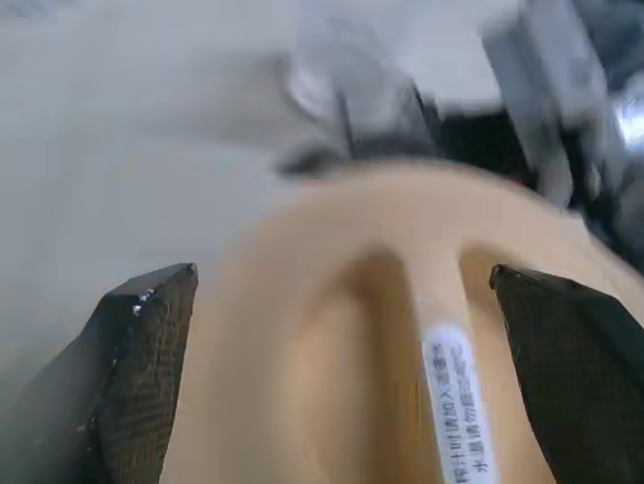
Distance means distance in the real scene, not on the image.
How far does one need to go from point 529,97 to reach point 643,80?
0.106 ft

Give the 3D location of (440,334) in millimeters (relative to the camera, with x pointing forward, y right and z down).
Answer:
(103, 24, 19)

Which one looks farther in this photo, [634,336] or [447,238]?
[447,238]

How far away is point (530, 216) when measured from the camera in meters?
0.137

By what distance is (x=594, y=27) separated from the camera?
0.153 m

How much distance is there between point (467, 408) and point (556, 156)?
0.329 ft

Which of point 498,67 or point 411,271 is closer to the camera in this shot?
point 411,271

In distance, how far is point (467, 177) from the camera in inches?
5.63

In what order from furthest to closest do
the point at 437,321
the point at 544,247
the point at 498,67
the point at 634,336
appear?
the point at 498,67, the point at 544,247, the point at 437,321, the point at 634,336

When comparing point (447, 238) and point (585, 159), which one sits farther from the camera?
point (585, 159)

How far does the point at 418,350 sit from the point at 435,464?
0.070 feet

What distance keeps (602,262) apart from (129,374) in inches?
4.78

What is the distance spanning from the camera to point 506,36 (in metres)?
0.161

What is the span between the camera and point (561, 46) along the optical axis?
149 millimetres

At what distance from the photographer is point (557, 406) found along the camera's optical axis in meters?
0.079

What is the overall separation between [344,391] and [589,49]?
120mm

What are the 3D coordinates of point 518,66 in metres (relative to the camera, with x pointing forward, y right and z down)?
(0.159, 0.062, -0.056)

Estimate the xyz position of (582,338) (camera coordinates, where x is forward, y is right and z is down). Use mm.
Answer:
(74, 38, 14)

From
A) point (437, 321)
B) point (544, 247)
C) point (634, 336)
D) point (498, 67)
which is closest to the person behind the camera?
point (634, 336)

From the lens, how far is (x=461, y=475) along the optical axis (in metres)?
0.091

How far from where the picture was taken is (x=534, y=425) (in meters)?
0.086

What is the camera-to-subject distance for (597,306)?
0.076 metres

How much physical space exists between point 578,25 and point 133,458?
160mm
